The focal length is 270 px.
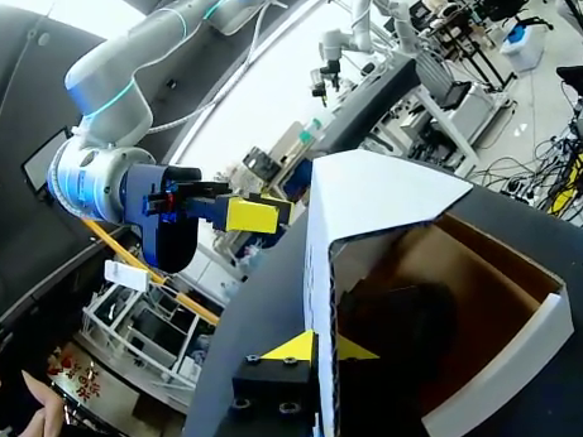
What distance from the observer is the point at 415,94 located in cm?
122.8

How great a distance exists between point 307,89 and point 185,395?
16.720ft

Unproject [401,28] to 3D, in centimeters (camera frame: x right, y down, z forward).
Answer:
(65.8, -125.4, 129.7)

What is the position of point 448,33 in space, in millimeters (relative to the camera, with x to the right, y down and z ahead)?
(1069, -1384, 1338)

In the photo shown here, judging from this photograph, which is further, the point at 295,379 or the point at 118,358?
the point at 118,358

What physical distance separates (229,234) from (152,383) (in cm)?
290.5

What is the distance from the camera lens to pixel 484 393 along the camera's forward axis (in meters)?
0.071

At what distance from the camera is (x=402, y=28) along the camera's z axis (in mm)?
1294

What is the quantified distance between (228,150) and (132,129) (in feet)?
15.565

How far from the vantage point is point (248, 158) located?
4.517 metres

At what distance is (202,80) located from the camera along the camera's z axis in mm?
4148

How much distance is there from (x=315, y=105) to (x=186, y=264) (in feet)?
15.518

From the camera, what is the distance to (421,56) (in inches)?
56.70

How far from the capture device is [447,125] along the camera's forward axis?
4.197 ft

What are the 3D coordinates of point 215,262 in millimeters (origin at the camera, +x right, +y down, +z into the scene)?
(-1396, 775, 4704)

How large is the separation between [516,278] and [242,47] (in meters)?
5.069

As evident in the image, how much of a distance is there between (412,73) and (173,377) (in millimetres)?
3453

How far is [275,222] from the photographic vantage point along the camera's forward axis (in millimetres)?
205

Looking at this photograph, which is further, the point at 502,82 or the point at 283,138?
the point at 283,138

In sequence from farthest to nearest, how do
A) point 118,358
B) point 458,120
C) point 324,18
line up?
point 324,18
point 118,358
point 458,120

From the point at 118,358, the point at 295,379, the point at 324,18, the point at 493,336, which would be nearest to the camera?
the point at 295,379

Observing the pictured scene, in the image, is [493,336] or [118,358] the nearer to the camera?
[493,336]

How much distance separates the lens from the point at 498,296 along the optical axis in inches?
4.50
